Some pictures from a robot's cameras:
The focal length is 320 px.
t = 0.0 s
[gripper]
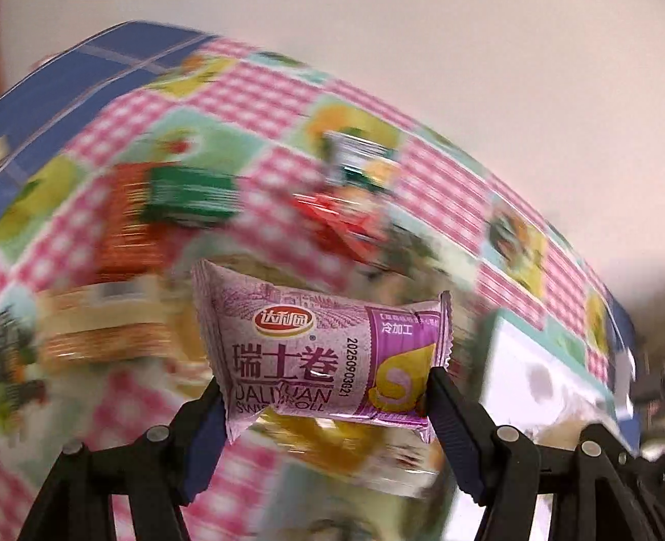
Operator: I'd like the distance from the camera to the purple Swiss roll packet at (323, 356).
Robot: 95 mm, roughly.
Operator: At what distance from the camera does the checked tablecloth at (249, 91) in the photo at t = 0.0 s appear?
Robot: About 319 mm from the camera.
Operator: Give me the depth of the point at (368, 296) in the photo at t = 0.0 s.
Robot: I'd say 249 mm.
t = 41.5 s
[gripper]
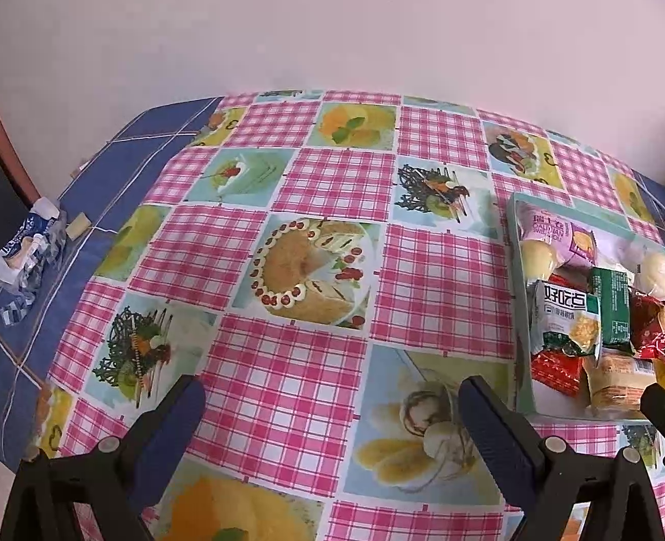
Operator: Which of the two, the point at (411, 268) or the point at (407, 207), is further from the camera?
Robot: It would be the point at (407, 207).
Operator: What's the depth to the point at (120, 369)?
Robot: 225 mm.
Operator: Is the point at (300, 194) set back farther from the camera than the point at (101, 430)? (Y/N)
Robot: Y.
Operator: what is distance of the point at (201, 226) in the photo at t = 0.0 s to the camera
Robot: It's 219 mm away.
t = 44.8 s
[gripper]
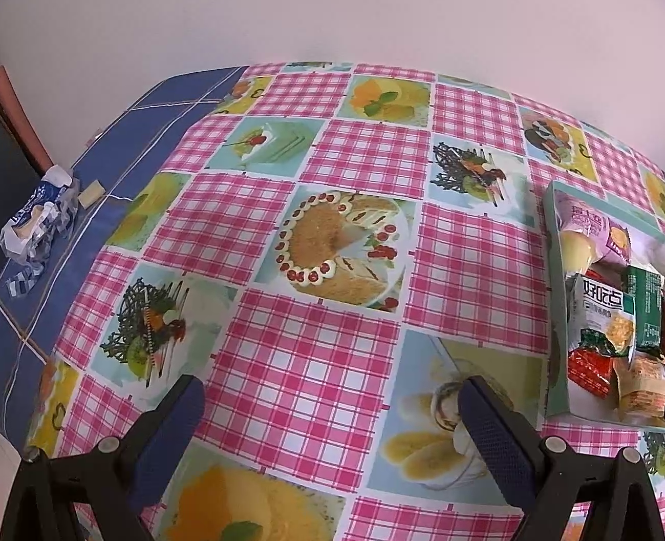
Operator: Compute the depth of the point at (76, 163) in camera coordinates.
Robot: Approximately 402 mm.
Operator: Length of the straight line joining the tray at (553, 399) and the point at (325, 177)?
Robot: About 278 mm apart.
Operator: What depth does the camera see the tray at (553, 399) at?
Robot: Approximately 166 mm.
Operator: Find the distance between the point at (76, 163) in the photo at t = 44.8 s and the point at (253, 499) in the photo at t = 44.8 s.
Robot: They're about 590 mm apart.
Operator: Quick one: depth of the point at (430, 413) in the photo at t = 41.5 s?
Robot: 200 mm or so.
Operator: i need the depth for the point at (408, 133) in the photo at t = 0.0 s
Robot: I'd estimate 361 mm.
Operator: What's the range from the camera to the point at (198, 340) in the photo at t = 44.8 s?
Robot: Around 220 mm.
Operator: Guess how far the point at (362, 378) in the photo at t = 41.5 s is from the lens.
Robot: Approximately 218 mm.
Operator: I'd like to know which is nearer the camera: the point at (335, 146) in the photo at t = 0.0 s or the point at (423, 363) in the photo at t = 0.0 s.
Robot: It looks like the point at (423, 363) in the photo at t = 0.0 s is nearer.
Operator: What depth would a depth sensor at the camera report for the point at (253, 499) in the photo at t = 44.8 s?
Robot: It's roughly 157 mm from the lens.
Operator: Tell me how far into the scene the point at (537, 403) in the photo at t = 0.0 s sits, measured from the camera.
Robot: Estimated at 258 mm.
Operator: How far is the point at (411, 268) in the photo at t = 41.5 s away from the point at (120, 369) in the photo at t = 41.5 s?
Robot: Roughly 279 mm.
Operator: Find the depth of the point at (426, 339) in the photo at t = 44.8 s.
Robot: 211 mm, roughly.
